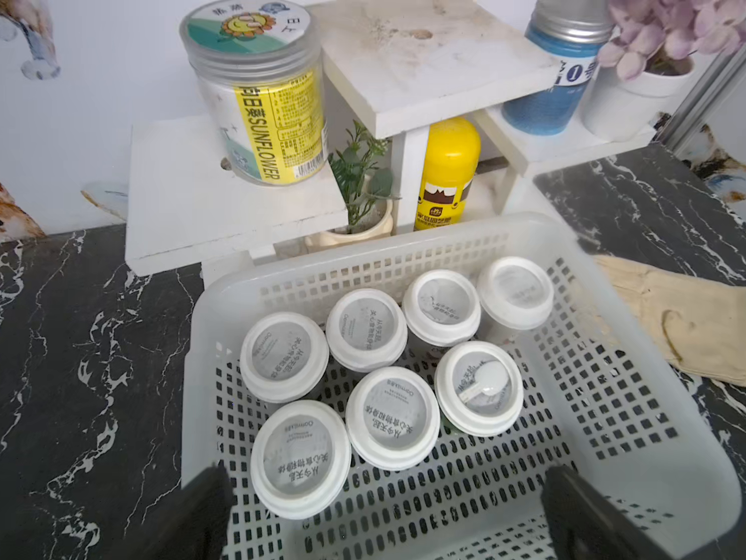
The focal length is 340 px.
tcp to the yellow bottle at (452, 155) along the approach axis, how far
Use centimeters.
30
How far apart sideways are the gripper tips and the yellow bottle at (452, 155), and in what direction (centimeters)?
right by 6
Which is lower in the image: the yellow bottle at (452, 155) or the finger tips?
The finger tips
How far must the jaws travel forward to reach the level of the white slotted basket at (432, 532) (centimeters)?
10
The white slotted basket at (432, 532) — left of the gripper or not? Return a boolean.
False
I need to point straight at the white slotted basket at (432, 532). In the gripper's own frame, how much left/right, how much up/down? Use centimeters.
right by 4 and down by 20
